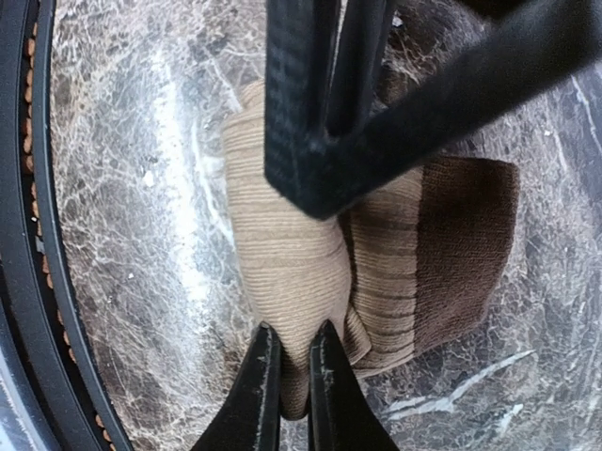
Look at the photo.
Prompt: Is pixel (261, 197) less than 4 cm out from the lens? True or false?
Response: False

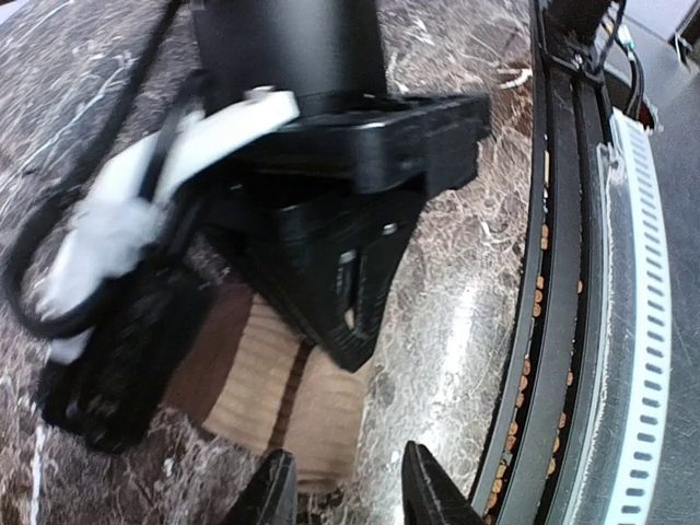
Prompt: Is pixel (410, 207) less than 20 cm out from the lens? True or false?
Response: True

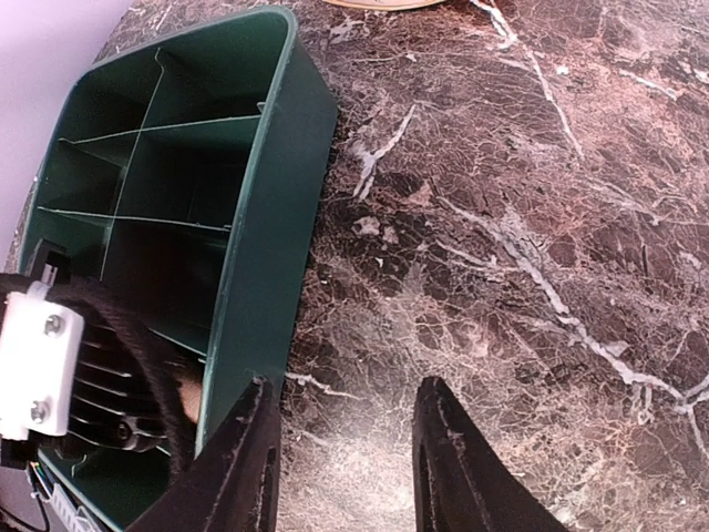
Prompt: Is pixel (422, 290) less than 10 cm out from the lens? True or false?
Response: False

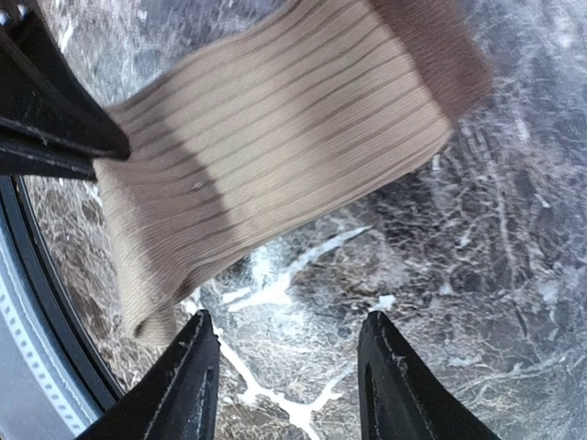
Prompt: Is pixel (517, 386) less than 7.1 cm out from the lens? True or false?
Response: False

